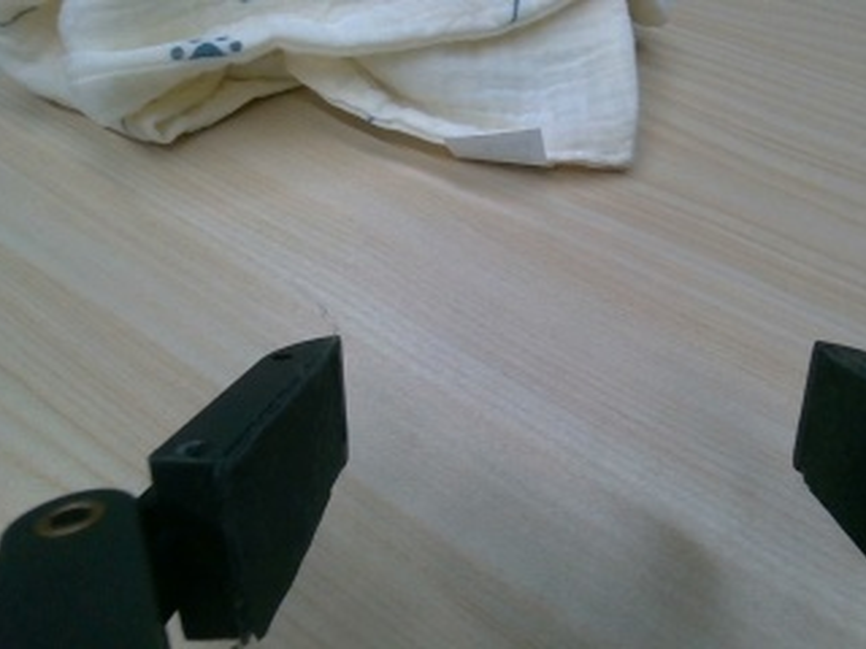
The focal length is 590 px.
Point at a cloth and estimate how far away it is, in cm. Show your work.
Pixel: (469, 74)
Edges: (23, 83), (634, 83)
Apparent span = 634 − 23 = 611 px
Real span ≈ 18.8 cm
Distance from the camera = focal length × real span / apparent span = 590 × 18.8 / 611 = 18.2 cm
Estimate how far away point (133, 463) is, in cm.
12.4
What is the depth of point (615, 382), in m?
0.142
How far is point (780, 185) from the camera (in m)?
0.186
